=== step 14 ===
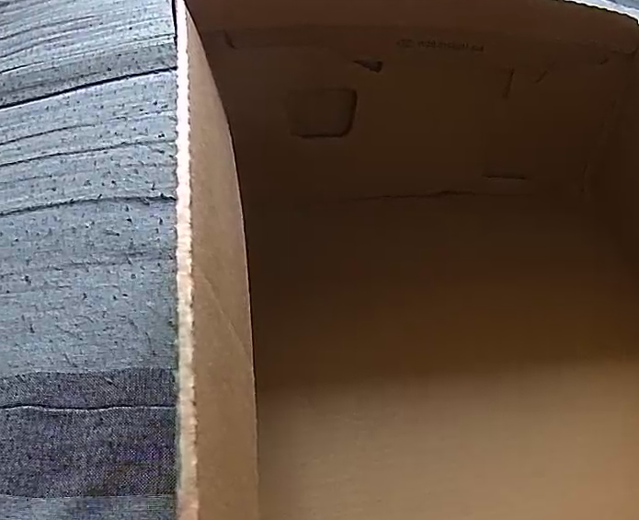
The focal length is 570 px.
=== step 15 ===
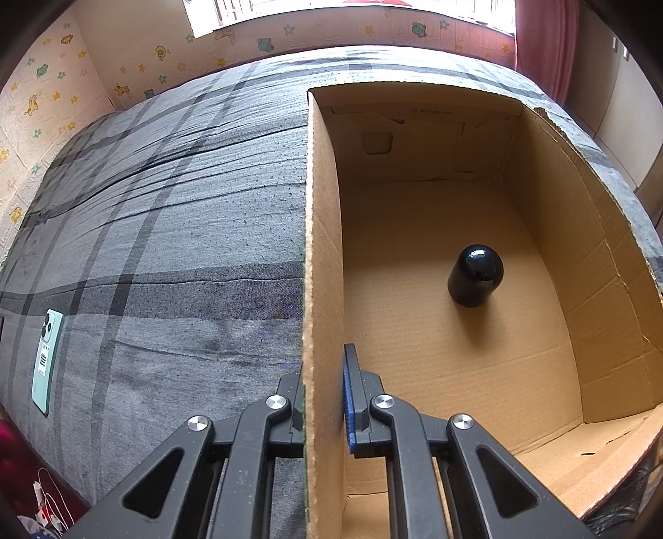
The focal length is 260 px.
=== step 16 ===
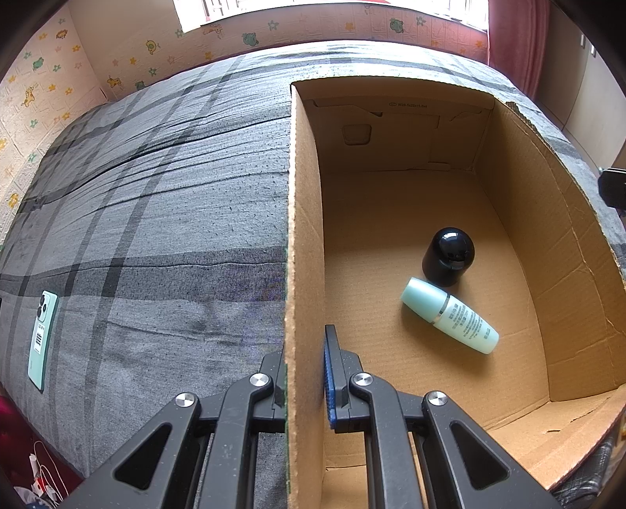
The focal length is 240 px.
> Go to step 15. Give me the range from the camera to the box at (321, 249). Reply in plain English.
Maybe 9.6cm.
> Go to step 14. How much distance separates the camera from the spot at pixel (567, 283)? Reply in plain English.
The depth is 25.5cm.
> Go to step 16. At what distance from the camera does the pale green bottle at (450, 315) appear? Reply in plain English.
The camera is 14.4cm from the pale green bottle at (450, 315).
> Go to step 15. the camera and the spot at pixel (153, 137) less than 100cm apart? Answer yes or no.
Yes.
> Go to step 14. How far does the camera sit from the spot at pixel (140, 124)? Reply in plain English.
32.8cm, roughly.
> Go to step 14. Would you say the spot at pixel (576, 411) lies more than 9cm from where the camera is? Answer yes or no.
Yes.
